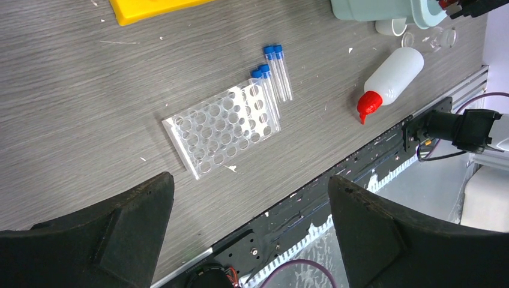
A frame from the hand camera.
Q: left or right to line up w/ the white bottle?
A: right
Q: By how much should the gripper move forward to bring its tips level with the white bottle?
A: 304 millimeters
